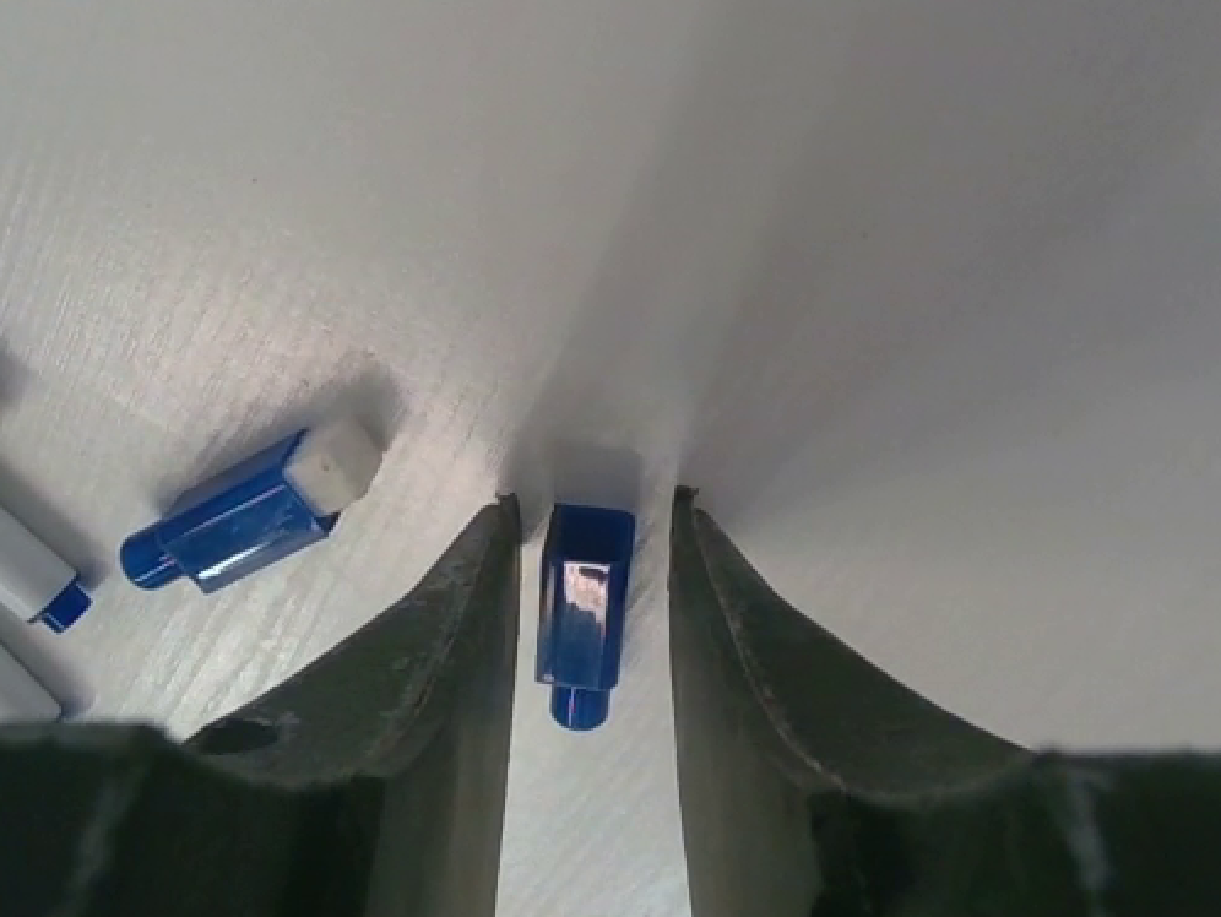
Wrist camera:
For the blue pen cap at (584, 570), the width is 1.2 centimetres.
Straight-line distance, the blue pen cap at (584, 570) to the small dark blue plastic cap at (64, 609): 8.1 centimetres.
